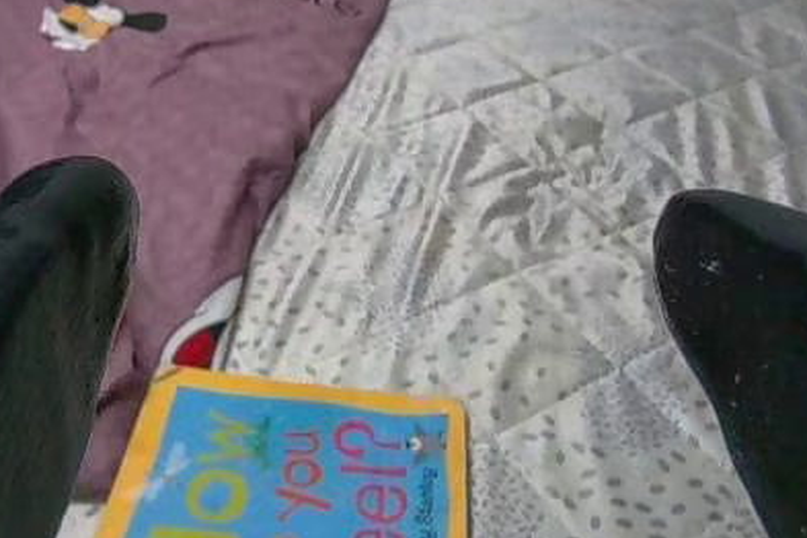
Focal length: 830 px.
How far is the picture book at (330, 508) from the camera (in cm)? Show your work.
Physical size ~ 19.1 cm
Endpoints: (109, 508), (467, 508)
Size in the image = 467 - 109 = 358 px
Distance = focal length * physical size / size in the image = 830 * 19.1 / 358 = 44.3 cm
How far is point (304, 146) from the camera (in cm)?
70.4
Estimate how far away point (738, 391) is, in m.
0.084
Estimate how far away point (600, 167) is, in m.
0.689
